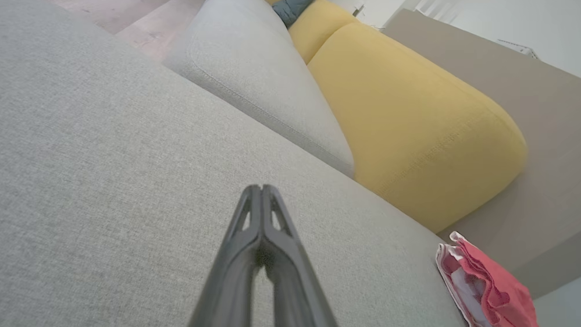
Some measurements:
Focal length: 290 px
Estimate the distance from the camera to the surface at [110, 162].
around 0.208 m
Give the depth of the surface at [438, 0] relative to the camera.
around 1.760 m
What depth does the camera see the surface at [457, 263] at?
around 0.489 m
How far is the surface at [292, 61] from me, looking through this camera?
around 1.126 m
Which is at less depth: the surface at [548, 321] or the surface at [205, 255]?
the surface at [205, 255]
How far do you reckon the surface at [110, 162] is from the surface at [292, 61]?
around 1.010 m
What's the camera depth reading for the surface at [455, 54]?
around 1.261 m
